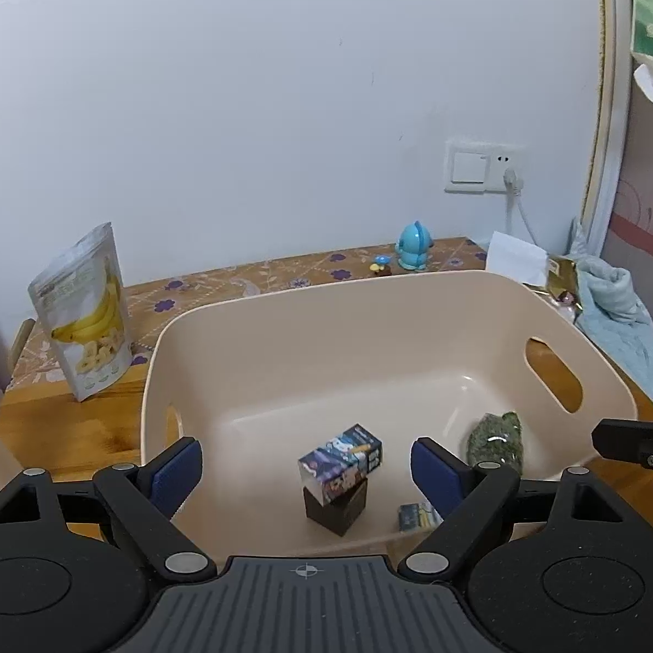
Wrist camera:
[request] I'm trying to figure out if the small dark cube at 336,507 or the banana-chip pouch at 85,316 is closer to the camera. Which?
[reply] the small dark cube
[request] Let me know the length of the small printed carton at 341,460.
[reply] about 5.6 centimeters
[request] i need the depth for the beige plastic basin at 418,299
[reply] about 33.7 centimeters
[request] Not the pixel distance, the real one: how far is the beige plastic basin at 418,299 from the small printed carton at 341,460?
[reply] about 16.2 centimeters
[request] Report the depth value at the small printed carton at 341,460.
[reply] about 24.1 centimeters
